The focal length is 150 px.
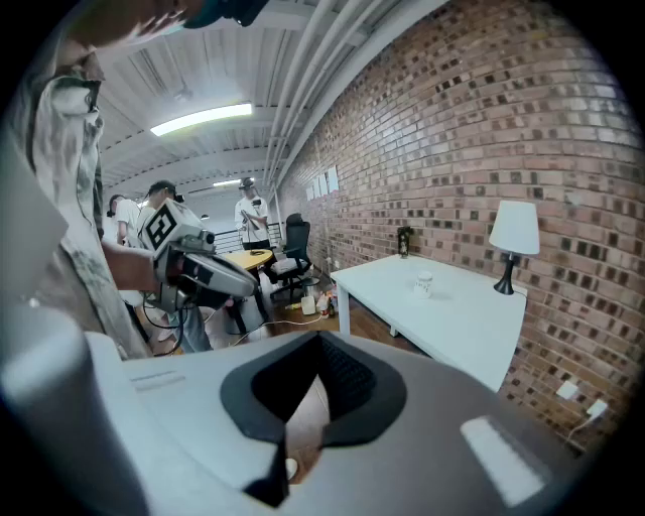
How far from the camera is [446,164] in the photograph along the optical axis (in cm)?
60.6

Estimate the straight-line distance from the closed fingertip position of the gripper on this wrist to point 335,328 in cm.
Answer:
150.5

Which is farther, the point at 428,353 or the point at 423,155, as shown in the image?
the point at 423,155

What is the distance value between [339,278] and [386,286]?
24.3 cm

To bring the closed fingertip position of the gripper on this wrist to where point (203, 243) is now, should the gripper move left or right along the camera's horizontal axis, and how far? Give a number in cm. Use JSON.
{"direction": "left", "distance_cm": 18.4}

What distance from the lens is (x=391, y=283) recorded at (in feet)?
2.15

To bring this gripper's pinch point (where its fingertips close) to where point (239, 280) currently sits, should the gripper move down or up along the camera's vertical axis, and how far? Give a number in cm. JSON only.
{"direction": "up", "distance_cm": 2.3}

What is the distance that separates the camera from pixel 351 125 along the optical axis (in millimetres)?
1176

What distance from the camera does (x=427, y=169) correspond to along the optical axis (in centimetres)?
72.0

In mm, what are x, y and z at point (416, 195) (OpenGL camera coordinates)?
(595, 388, -840)

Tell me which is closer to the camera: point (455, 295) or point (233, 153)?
point (455, 295)

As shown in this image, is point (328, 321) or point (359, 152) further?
point (328, 321)

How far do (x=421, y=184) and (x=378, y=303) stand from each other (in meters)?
0.77

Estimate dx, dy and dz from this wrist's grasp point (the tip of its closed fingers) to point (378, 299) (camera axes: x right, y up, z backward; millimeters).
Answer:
(220, -115, -447)

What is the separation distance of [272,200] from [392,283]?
5.01m

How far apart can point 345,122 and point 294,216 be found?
129.1cm

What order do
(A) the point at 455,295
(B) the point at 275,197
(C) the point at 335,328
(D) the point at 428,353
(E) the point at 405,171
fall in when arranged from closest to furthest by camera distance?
(D) the point at 428,353 < (A) the point at 455,295 < (E) the point at 405,171 < (C) the point at 335,328 < (B) the point at 275,197

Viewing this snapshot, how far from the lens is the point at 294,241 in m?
2.08

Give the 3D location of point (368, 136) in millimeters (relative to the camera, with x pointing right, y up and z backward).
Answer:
(379, 996, -1050)

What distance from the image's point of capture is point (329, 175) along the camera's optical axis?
1.81 m

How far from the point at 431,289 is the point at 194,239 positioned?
0.76 metres

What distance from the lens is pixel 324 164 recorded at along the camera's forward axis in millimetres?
1853

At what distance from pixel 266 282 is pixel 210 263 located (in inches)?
105.21

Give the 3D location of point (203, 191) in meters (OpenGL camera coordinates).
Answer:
(-3.574, 1.921, -3.672)

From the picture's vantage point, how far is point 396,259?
37.11 inches

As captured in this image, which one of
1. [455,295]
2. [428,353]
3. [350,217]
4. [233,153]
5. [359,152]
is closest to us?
[428,353]

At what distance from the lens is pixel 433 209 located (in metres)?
0.76
